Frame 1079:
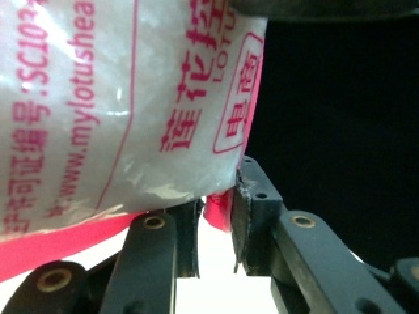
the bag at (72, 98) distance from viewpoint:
4.4 cm
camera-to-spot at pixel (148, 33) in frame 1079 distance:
4.7 cm
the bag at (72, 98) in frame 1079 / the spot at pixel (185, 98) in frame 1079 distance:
2.2 cm
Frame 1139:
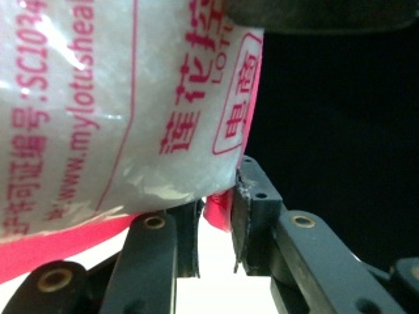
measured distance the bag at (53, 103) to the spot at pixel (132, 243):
3.6 cm
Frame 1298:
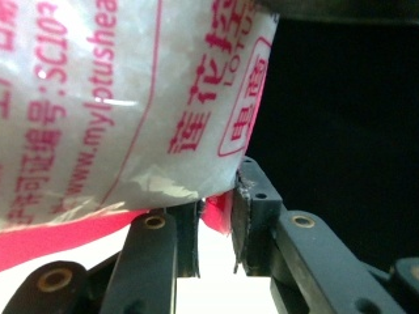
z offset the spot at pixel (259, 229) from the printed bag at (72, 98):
3.4 cm
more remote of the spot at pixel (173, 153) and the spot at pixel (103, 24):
the spot at pixel (173, 153)
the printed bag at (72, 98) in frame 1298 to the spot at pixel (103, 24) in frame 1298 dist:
1.3 cm
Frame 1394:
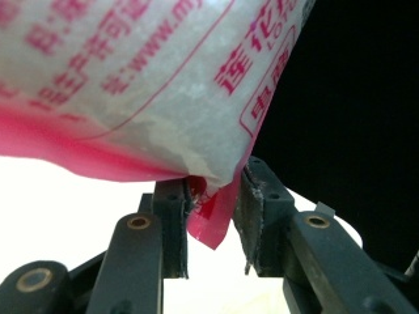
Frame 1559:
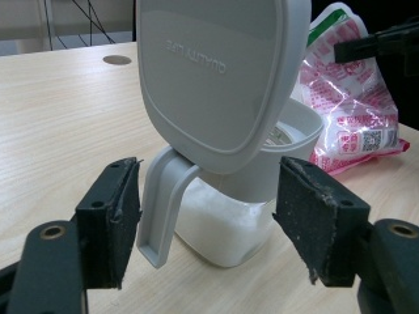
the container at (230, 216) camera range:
16.8 cm
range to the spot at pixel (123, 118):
33.4 cm
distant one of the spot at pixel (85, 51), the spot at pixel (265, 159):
the spot at pixel (85, 51)
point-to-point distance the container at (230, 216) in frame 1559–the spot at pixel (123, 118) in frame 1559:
21.9 cm
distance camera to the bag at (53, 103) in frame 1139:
4.4 cm
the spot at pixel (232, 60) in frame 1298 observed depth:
6.1 cm
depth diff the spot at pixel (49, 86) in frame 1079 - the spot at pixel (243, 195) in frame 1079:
-3.9 cm
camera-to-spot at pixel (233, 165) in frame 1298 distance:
8.3 cm
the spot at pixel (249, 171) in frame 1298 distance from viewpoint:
9.5 cm
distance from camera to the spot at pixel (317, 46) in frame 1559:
34.4 cm
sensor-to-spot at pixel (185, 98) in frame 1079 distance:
5.7 cm
